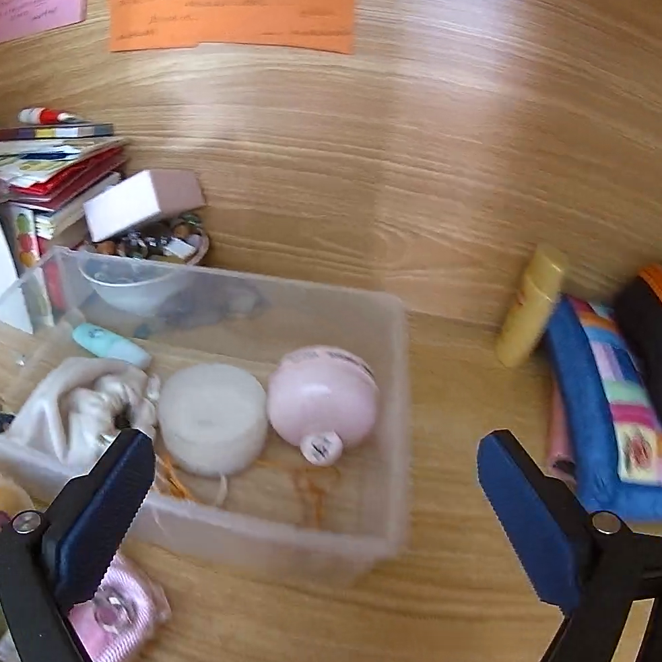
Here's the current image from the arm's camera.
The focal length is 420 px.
Input: From what you can see, is the pink round case near (x=320, y=393) too wide to fit between fingers opened to 1.1 in? Reply YES or NO.
Output: YES
Input: Imagine sliding the blue patchwork pouch near (x=617, y=421) to where the small bowl near (x=133, y=278) is: how far left/right, up/down and forward/back does it go, by the camera's axes?
Output: 12.2 in left / 3.6 in up / 3.1 in forward
Input: Given that the pink round case near (x=320, y=393) won't move, must the white cloth near (x=77, y=406) go left or right to reach it?
Output: Right
Input: State whether the teal tube lies to the right or left of the pink round case near (x=320, y=393) as seen in the image.
Output: Left
Input: Reply with right or left: which side of the yellow bottle is the small bowl near (x=133, y=278) on in the image?
Output: Left
Input: To bring the white cloth near (x=77, y=406) over to the yellow bottle, does the robot need to move it down or up in the image?
Output: Up
Input: Relative to the camera, is the white cloth near (x=77, y=406) closer or farther than the yellow bottle?
Output: Closer
